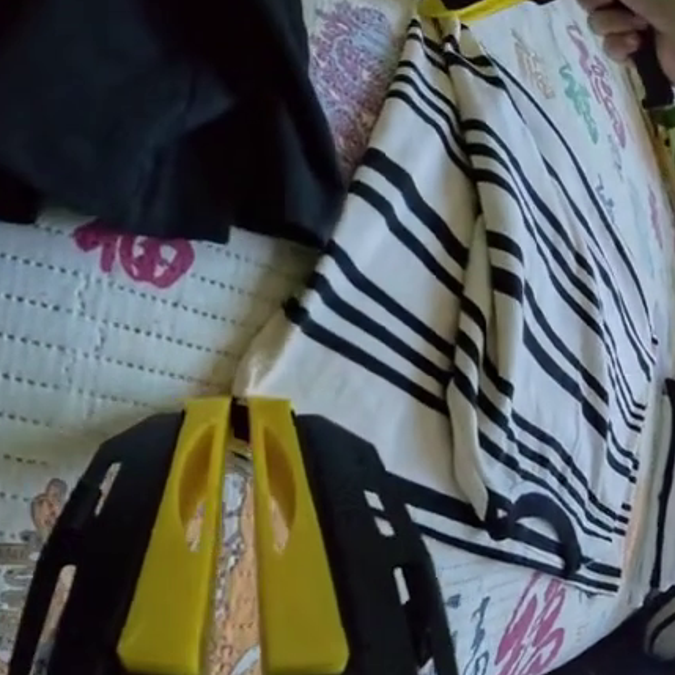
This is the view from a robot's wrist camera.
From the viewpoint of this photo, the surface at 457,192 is 22.5 cm away.
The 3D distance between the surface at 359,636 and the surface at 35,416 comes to 10.0 cm.
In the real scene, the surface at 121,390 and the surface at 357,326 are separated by 9.2 cm, point to point.
